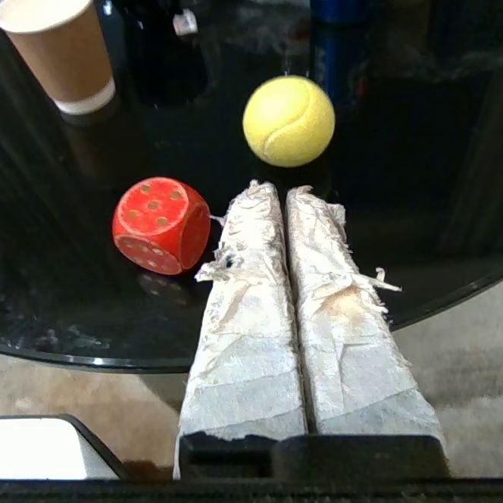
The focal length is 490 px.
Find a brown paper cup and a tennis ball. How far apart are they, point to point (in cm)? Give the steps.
Brown paper cup: at (43, 11), depth ≈ 38.5 cm
Tennis ball: at (288, 114), depth ≈ 33.0 cm
Difference across the image ≈ 21.2 cm
Depth difference = 38.5 − 33.0 = 5.5 cm
Distance = √(difference across the image² + depth difference²) = √(21.2² + 5.5²) = 21.9 cm
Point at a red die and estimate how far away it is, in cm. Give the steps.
Location: (161, 217)
Edge pixels: (117, 205), (206, 243)
Apparent span = √((206 − 117)² + (243 − 205)²) = 97 px
Real span ≈ 6.2 cm
Distance = focal length × real span / apparent span = 490 × 6.2 / 97 = 31.3 cm
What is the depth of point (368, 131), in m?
0.392
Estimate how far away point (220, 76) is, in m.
0.451
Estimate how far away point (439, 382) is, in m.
0.683
